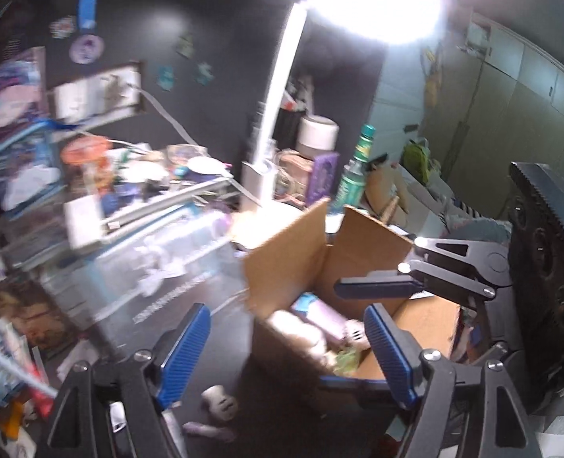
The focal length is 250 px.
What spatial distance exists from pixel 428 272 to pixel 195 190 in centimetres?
29.9

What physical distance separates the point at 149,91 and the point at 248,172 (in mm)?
251

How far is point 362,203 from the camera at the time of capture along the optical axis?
0.91 meters

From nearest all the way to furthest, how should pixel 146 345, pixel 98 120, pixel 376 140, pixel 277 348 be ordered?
pixel 277 348
pixel 146 345
pixel 98 120
pixel 376 140

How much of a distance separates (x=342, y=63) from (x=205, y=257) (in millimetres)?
532

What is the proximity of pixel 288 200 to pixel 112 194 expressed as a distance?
407 millimetres

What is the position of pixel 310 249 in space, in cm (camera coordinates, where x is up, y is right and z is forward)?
(-2.5, 3.5, 30.0)

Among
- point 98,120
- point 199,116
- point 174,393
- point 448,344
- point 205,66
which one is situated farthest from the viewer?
point 199,116

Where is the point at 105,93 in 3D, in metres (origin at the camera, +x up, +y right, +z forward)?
(0.237, -0.302, 0.285)

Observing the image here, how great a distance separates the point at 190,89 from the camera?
39.5 centimetres

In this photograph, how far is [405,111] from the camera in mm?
1177

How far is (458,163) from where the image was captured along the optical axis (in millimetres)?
2032

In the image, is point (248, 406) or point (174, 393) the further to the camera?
point (248, 406)

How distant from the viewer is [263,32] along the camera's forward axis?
16.45 inches

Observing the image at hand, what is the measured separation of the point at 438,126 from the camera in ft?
6.61

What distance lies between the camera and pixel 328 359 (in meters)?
0.30

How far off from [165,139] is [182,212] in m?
0.20

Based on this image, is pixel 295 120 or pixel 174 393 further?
pixel 295 120

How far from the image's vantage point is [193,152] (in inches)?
15.15

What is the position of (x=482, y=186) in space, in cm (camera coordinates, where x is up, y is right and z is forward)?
(49.0, 213.4, 192.4)

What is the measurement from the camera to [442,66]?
5.239 ft

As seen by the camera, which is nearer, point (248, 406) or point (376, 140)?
point (248, 406)

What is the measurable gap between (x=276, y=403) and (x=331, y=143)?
0.54m
